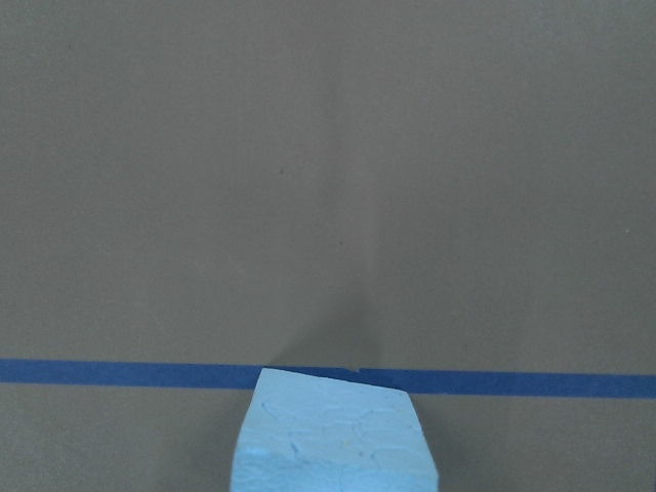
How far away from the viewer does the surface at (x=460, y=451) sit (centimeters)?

19.5 centimeters

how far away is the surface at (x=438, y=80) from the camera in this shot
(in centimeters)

17.9 centimeters

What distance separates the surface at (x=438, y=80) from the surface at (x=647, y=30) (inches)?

3.2 inches

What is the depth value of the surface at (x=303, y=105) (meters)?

0.179 meters

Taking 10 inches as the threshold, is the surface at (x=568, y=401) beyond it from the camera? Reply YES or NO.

NO

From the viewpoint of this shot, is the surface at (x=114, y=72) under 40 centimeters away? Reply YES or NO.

YES

